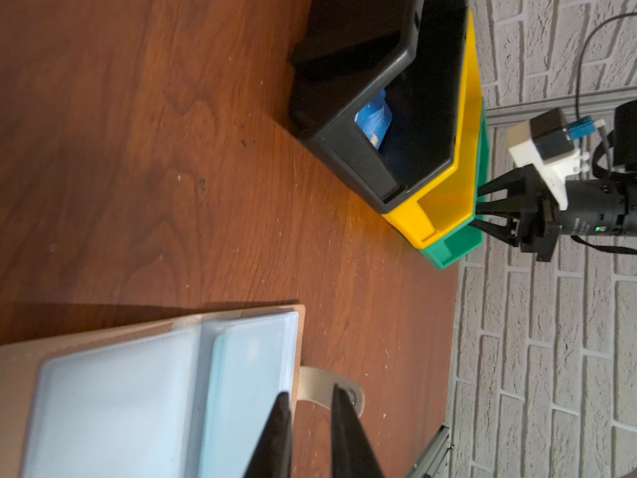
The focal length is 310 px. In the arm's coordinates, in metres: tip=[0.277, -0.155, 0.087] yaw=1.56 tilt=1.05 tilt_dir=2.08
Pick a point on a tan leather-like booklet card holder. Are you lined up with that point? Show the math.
Tan leather-like booklet card holder: at (119, 394)
Going straight down, the gripper lands at: (176, 343)
Offset right in the picture ≈ -0.023 m
Offset up in the picture ≈ -0.011 m
Picture right, in the arm's axes = (cos(yaw), sin(yaw)) = (cos(1.56), sin(1.56)) = (0.011, 1.000)
Picture up, in the arm's axes = (-sin(yaw), cos(yaw)) = (-1.000, 0.011)
Move = offset right · picture right + offset up · picture up = -0.023 · (0.011, 1.000) + (-0.011) · (-1.000, 0.011) = (0.011, -0.023) m
Target = tip + move = (0.277, -0.155) + (0.011, -0.023) = (0.288, -0.178) m
Distance to move = √(0.011² + (-0.023)²) = 0.025 m
Lined up (within 0.02 m)? 0.025 ≥ 0.02, so no
